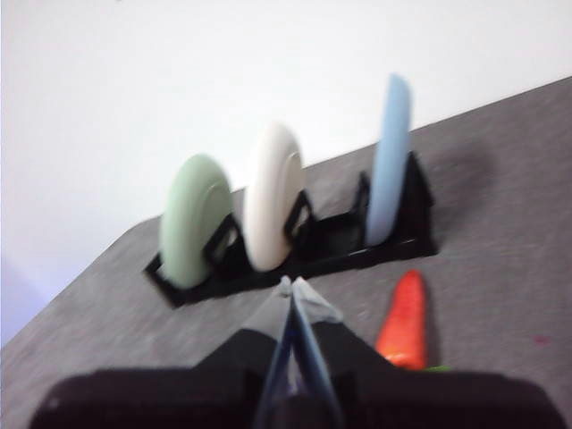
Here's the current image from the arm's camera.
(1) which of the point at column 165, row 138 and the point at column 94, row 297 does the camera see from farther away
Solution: The point at column 165, row 138
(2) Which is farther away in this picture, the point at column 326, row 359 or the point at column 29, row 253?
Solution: The point at column 29, row 253
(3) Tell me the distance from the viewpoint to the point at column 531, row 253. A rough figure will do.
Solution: 38 centimetres
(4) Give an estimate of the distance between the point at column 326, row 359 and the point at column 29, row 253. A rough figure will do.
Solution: 144 centimetres
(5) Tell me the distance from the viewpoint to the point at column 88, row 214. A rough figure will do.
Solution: 111 centimetres
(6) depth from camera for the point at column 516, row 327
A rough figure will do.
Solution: 32 centimetres
